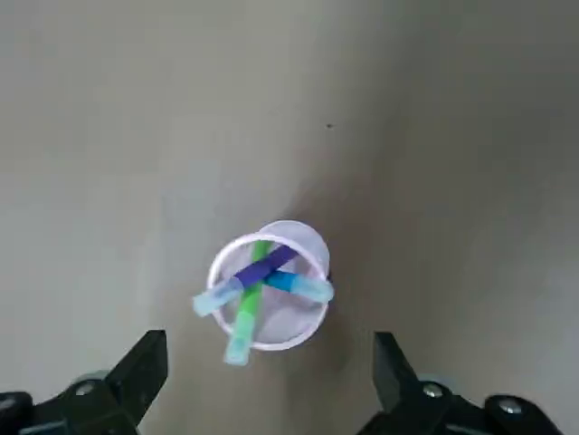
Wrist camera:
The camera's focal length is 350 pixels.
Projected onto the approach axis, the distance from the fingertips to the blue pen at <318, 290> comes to 9.2 cm.
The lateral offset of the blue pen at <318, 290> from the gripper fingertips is 2.6 cm to the right.
